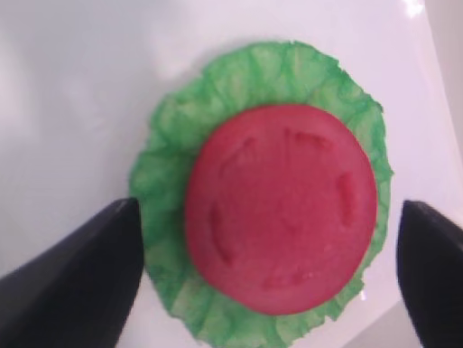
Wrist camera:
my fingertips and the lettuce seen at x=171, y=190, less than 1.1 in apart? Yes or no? no
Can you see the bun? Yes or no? no
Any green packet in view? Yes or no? no
